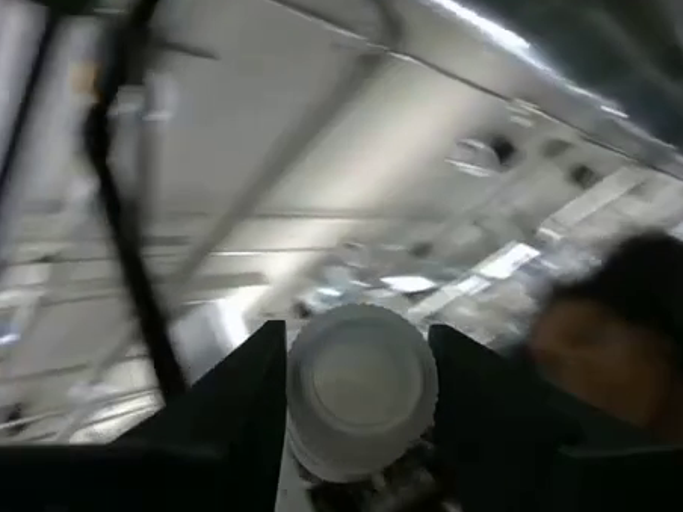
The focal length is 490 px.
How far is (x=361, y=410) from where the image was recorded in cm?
9.6

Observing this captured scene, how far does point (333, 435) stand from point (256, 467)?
28 millimetres

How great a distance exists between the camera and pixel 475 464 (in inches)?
3.18

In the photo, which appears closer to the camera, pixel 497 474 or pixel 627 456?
pixel 627 456

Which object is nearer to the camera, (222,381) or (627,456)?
(627,456)

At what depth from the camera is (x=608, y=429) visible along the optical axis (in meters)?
0.063

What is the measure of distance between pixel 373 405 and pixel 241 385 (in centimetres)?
3.3

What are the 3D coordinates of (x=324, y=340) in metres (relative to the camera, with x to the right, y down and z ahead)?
(-0.004, 0.018, 0.102)

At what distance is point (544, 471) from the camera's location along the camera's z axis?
62mm

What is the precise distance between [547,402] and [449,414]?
0.079 ft

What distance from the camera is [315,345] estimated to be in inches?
3.98

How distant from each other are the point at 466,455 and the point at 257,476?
0.036m

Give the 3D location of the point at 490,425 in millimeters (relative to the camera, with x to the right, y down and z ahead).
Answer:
(22, 26, 75)

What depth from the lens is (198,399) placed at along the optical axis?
6.9cm

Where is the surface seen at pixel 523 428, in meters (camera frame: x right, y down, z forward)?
(0.024, 0.023, 0.066)

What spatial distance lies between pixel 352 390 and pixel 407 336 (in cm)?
1.6

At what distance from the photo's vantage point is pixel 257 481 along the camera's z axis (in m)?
0.069

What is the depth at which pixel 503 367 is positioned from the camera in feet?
0.271

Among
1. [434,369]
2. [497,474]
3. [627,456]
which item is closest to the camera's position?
[627,456]

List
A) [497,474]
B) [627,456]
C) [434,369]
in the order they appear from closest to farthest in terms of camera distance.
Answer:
[627,456] → [497,474] → [434,369]

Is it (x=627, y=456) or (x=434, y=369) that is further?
(x=434, y=369)

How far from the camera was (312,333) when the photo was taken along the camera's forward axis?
0.103 m
